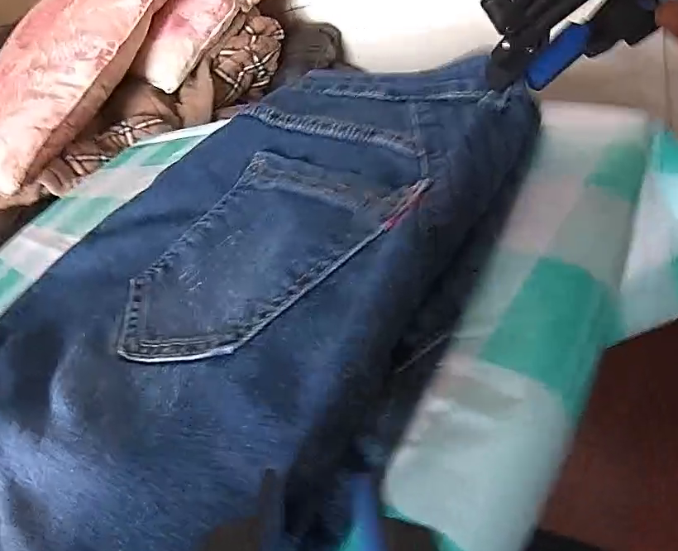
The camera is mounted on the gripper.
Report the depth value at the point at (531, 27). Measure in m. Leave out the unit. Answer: 0.220
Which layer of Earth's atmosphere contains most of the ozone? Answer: The stratosphere
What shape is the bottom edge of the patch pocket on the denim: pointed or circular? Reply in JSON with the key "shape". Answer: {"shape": "pointed"}
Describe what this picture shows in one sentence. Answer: A folded pair of blue jeans lies on a green and white checked cover, with pink cushions and a plaid cloth behind it and parts of a black and blue gripper at the edges.
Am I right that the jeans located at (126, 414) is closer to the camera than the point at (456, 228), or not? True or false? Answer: true
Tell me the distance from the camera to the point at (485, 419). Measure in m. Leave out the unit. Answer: 0.138
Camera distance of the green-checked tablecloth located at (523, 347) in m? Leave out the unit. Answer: 0.154
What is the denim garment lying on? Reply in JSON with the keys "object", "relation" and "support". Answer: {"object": "denim garment", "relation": "on", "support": "checked cover"}
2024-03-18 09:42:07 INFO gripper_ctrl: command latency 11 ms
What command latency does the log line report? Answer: The log line reports a command latency of 11 ms.
